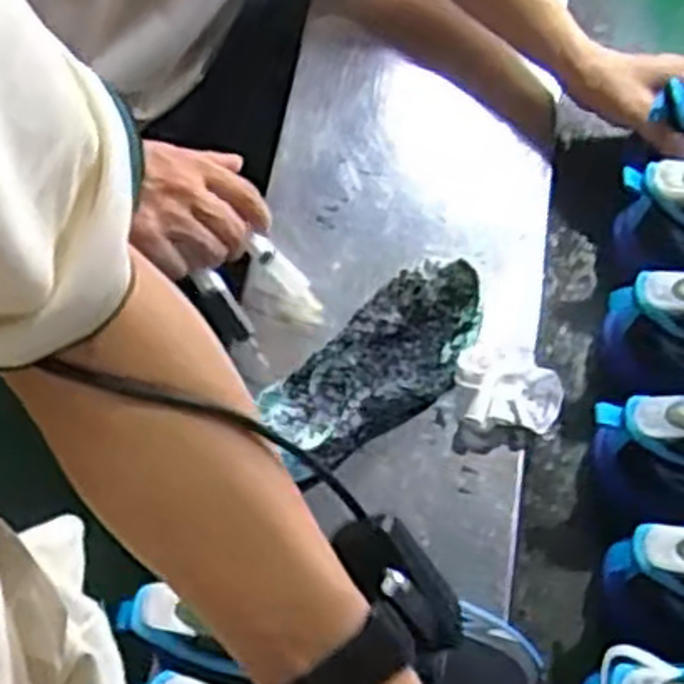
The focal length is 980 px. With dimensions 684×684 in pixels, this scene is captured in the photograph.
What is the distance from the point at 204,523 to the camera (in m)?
0.39

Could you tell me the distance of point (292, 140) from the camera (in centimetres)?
88.5

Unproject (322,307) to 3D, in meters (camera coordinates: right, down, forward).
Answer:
(-0.015, -0.027, 0.794)

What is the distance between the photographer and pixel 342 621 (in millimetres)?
390

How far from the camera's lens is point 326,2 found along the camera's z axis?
102.4 centimetres

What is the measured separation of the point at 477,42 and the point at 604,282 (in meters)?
0.27

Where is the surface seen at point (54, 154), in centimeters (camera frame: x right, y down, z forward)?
(-8.3, -5.4, 29.4)

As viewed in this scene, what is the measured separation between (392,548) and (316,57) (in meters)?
0.61

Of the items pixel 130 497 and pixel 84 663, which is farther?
pixel 84 663

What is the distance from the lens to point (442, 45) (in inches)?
37.72

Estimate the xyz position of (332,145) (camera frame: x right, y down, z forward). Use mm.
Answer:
(-8, -177, 893)

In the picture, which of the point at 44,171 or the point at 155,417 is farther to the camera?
the point at 155,417

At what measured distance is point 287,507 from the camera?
387 mm

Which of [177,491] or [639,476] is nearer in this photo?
[177,491]

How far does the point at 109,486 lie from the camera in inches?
15.56

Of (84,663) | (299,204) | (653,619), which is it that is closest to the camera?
(84,663)

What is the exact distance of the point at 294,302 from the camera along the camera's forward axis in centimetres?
79.5

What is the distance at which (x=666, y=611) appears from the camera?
25.97 inches

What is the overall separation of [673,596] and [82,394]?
0.43m

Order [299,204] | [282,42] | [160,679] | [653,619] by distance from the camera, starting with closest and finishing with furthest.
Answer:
[160,679], [653,619], [299,204], [282,42]

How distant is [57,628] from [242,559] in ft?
0.32

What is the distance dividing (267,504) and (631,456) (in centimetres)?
43.2

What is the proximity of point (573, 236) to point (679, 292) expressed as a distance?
0.16 metres
